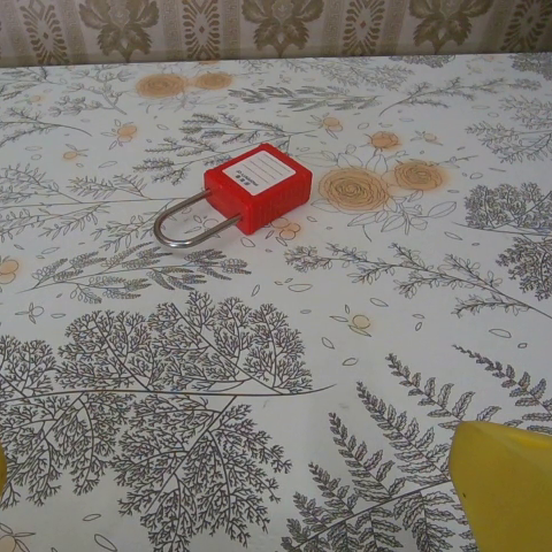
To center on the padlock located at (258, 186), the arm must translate right.
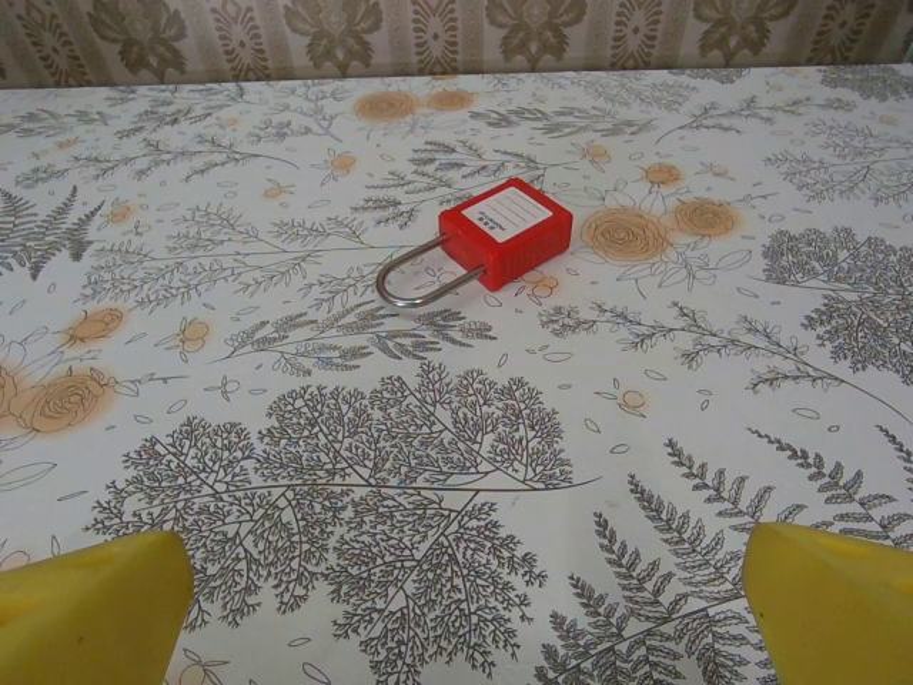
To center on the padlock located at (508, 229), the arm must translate right.
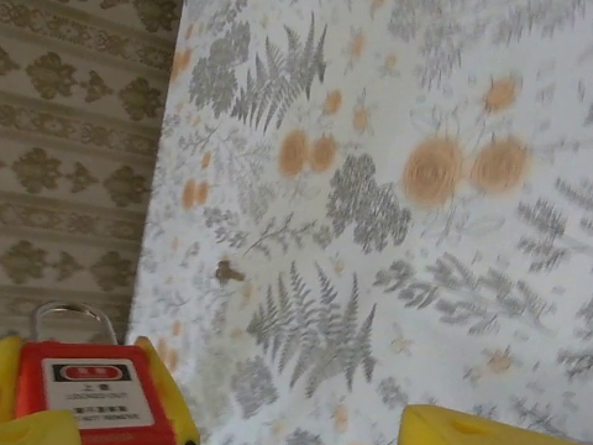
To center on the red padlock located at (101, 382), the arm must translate left.
